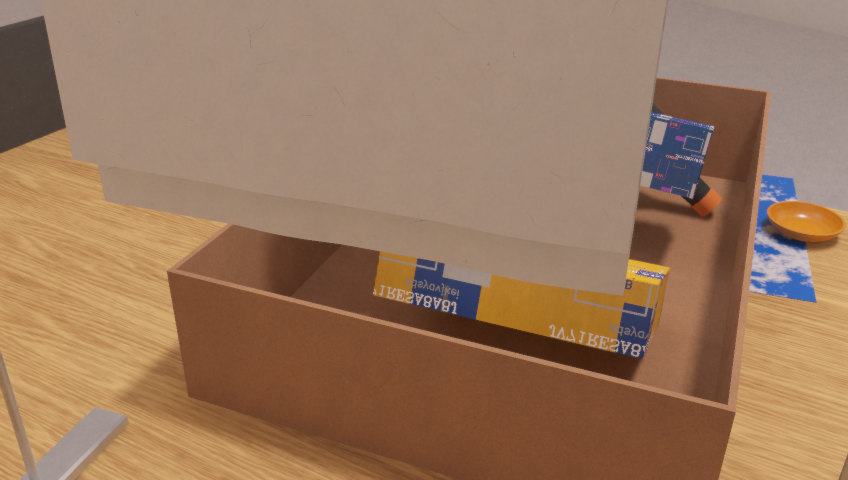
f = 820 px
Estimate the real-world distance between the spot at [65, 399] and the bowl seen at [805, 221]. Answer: 78.1 cm
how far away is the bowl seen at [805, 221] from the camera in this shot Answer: Looks like 92.6 cm.
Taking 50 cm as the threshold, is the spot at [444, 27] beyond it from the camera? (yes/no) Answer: No
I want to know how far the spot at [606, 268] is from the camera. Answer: Roughly 35.1 cm from the viewpoint.
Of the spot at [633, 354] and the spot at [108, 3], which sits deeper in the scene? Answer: That's the spot at [633, 354].
